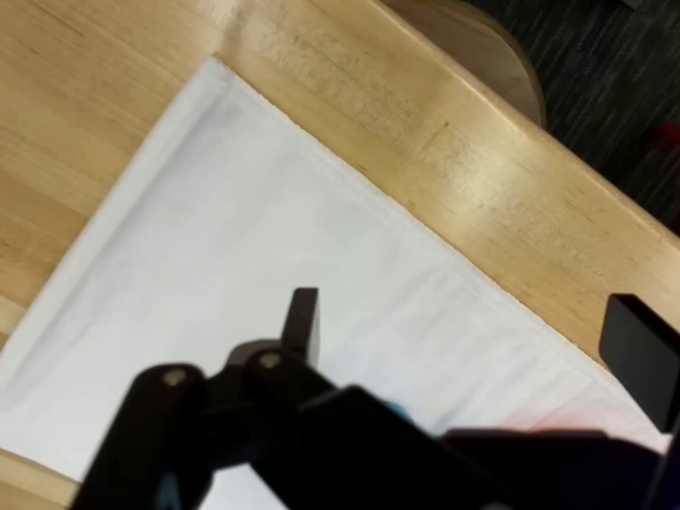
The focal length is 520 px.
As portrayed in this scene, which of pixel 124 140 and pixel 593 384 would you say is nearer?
pixel 124 140

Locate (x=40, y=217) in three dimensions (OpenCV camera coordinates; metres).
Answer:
(-0.167, -0.021, 0.301)

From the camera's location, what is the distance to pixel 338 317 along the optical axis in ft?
1.060

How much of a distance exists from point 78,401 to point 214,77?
0.774 ft

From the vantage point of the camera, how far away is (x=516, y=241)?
30.1 cm

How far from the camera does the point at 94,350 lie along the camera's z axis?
33.8cm

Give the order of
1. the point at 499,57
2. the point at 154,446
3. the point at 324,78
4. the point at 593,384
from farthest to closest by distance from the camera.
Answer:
the point at 499,57 → the point at 593,384 → the point at 324,78 → the point at 154,446

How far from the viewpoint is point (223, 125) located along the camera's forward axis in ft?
0.905

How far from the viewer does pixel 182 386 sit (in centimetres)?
10.3

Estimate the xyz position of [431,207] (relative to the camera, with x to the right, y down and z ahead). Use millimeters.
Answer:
(52, -27, 294)

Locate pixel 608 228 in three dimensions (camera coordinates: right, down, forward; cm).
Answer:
(15.7, -1.6, 29.6)

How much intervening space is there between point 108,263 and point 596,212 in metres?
0.284

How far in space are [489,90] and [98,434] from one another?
1.114 feet

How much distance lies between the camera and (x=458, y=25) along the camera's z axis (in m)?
0.565

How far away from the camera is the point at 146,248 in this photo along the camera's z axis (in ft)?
1.002

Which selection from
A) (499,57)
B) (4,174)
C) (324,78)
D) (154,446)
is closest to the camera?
(154,446)

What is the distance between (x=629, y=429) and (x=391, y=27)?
0.310 m

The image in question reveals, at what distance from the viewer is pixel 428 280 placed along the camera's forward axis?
31.0 cm

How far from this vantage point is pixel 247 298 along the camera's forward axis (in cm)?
31.9

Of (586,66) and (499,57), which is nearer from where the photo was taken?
(499,57)

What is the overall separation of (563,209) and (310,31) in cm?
16.9

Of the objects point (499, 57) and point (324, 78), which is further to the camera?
point (499, 57)

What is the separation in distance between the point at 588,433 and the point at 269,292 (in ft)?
0.798
